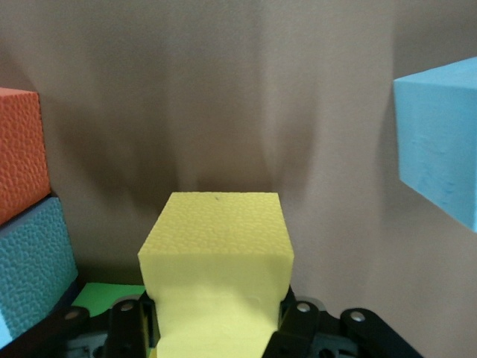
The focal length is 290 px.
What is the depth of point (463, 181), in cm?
11.6
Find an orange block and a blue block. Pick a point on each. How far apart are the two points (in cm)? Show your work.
Orange block: at (20, 154), depth ≈ 14.8 cm
Blue block: at (33, 262), depth ≈ 15.8 cm
Difference across the image ≈ 5.9 cm
Depth difference = 15.8 - 14.8 = 1.0 cm
Distance = √(difference across the image² + depth difference²) = √(5.9² + 1.0²) = 6.0 cm
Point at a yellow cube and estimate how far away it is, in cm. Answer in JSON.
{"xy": [216, 257], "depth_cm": 11.1}
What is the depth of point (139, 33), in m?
0.144
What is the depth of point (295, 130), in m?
0.162
